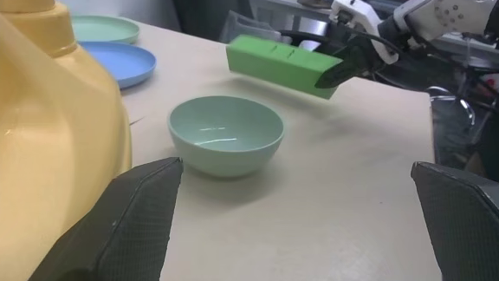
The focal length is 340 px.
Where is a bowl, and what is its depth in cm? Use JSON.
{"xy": [225, 136], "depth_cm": 44.5}
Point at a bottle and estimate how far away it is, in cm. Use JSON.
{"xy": [63, 130], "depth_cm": 10.1}
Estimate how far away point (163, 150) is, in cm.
41.7
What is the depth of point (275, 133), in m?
0.418
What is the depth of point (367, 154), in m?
0.473
